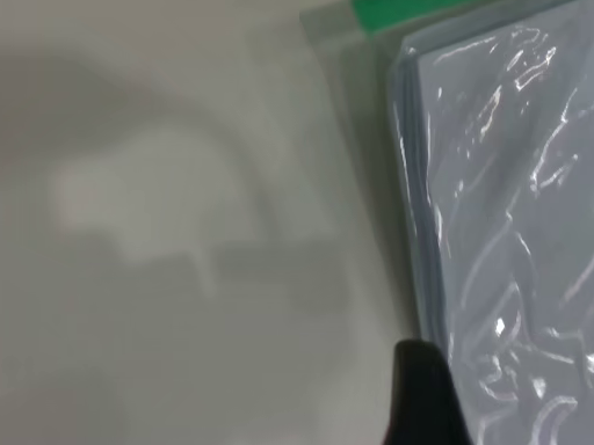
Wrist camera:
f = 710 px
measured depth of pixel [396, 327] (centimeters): 24.8
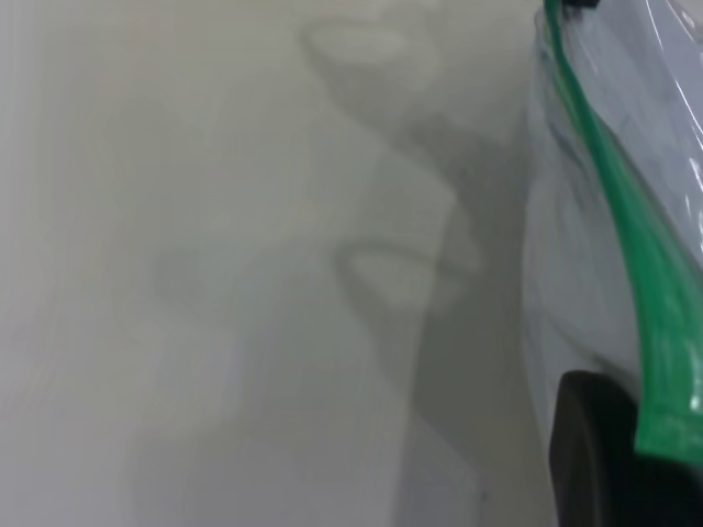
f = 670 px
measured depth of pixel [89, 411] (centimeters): 24.0
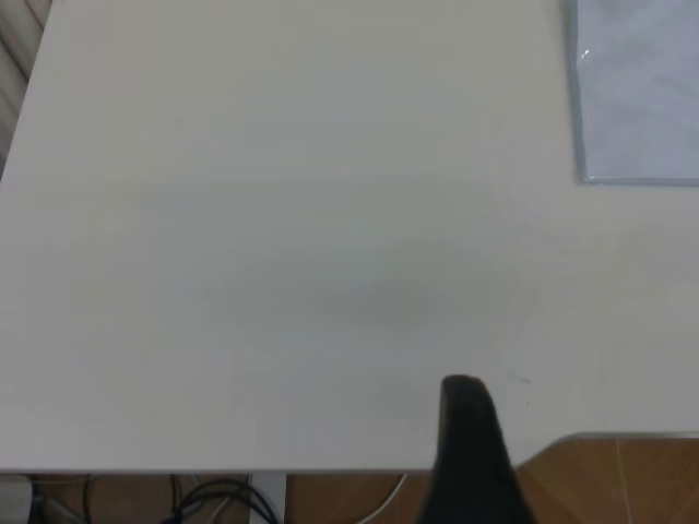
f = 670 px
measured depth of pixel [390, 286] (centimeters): 49.1
